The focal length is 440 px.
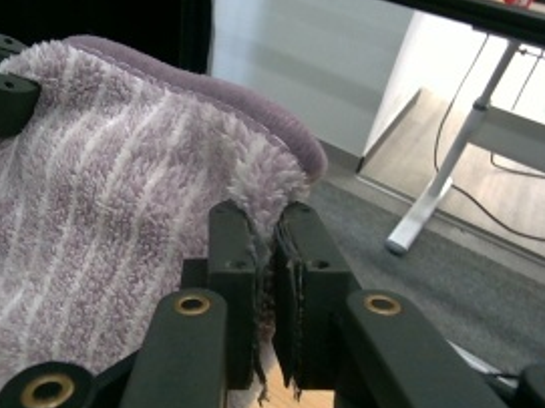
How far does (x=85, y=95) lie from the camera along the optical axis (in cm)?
14.1

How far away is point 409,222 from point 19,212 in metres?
1.47

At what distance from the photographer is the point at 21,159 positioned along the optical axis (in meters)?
0.14

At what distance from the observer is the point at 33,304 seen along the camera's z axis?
13.2cm

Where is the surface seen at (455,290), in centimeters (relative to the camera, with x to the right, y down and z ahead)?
(54.2, 26.0, 137.7)

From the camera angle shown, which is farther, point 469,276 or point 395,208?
point 395,208

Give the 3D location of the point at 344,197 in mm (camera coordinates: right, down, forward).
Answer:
(251, -21, 1595)

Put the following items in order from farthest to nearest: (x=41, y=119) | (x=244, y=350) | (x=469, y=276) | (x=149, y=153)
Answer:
(x=469, y=276), (x=41, y=119), (x=149, y=153), (x=244, y=350)

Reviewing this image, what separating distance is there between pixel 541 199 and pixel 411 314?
2.00 metres

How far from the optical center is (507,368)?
121.2 centimetres

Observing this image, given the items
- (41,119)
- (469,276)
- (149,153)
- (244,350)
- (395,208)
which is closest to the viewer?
(244,350)

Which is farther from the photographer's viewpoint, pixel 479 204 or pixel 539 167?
pixel 479 204

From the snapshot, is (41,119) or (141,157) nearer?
(141,157)

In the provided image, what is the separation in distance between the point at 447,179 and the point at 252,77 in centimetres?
80.0

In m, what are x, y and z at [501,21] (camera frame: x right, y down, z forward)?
(0.387, -0.313, 0.797)

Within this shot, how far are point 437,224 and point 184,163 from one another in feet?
5.19

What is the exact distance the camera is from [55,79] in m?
0.14

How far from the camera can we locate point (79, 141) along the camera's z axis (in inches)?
5.40

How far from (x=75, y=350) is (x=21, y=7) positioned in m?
1.33

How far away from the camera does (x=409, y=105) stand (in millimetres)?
2095

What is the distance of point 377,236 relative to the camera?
1482 millimetres

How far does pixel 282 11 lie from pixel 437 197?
84.2cm

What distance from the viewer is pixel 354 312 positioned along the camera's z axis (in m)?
0.07
